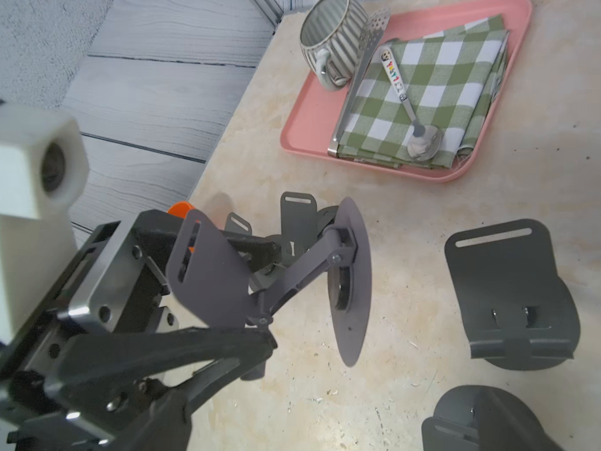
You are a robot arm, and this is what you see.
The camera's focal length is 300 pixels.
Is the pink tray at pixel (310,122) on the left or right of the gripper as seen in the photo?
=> Left.
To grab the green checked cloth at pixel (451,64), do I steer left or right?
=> Right.
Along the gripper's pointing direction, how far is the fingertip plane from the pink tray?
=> About 42.6 cm.
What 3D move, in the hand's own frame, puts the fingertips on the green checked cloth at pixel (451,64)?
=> Right by 13.4 cm, then up by 9.3 cm, then forward by 32.3 cm.
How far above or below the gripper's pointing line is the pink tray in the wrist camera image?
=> Up by 1.7 cm.
